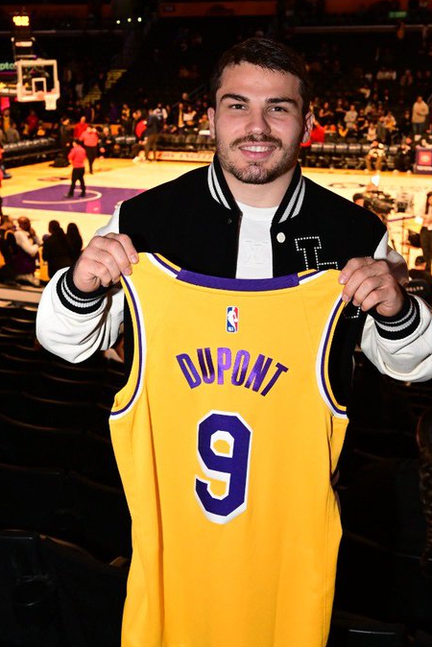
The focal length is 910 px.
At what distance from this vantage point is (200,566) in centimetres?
248

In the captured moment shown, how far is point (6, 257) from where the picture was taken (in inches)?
564

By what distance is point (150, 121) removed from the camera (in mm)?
28968

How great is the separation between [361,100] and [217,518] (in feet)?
106

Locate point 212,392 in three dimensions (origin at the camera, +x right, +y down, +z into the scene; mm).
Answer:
(-9, 183, 2424)

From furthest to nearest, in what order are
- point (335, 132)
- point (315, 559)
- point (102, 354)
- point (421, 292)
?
1. point (335, 132)
2. point (421, 292)
3. point (102, 354)
4. point (315, 559)

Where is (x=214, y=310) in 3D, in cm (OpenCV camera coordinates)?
(0, -3, 242)

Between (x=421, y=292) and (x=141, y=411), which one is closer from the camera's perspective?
(x=141, y=411)

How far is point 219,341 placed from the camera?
2412mm

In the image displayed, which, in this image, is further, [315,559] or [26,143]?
[26,143]

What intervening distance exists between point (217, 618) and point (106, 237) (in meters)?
1.09

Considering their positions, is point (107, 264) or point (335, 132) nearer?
point (107, 264)

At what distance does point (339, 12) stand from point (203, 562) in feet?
132

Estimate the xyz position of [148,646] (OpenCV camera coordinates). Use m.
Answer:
(-0.19, 0.90, 2.52)

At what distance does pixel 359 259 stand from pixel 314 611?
0.94 m

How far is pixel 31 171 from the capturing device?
91.9 feet

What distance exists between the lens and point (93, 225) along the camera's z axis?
62.5ft

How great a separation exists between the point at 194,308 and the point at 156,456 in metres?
0.43

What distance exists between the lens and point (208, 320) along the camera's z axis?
7.95ft

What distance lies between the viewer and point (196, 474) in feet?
8.03

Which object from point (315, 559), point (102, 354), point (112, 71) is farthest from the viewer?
point (112, 71)

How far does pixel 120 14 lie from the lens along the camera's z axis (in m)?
44.3

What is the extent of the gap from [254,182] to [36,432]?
313 centimetres
